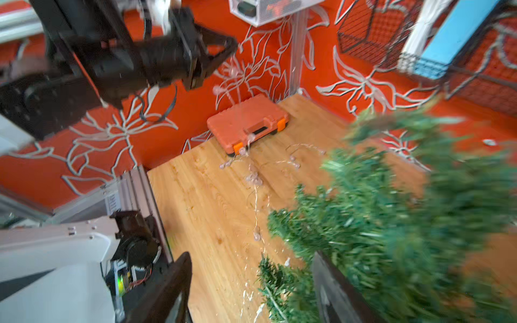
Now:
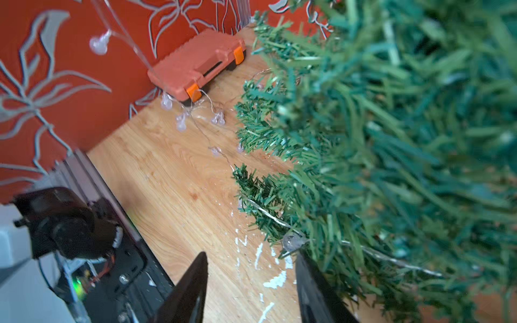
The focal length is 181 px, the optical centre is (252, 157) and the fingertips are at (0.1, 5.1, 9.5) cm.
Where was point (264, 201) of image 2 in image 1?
[275, 291]
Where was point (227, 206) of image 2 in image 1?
[243, 259]
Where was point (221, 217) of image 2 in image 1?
[236, 267]
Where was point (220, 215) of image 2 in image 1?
[236, 265]
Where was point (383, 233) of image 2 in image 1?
out of view
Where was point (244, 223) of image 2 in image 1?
[253, 279]
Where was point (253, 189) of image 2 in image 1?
[269, 278]
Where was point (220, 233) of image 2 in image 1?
[233, 282]
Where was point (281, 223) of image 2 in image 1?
[282, 314]
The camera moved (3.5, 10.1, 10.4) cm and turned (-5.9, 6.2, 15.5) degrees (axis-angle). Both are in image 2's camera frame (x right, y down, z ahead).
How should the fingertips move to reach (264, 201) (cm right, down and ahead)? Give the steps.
In image 1: (275, 291)
Lens distortion: small, but non-square pixels can throw off triangulation
Depth ≈ 16.4 cm
Right of the camera ≈ 1.1 cm
Down from the camera ≈ 3.7 cm
From the fingertips = (right, down, depth) - fingertips = (1.1, 3.7, 16.4) - (0.1, 5.1, 9.5) = (1.0, -1.4, 6.9) cm
Is that point where the fingertips would close? no
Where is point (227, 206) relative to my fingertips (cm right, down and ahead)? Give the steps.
In image 1: (243, 259)
Lens distortion: small, but non-square pixels can throw off triangulation
Depth ≈ 35.7 cm
Right of the camera ≈ -4.9 cm
Down from the camera ≈ 9.0 cm
From the fingertips = (right, down, depth) - fingertips = (-4.9, 9.0, 35.7) - (0.1, 5.1, 9.5) = (-5.0, 3.9, 26.2) cm
Is that point where the fingertips would close? no
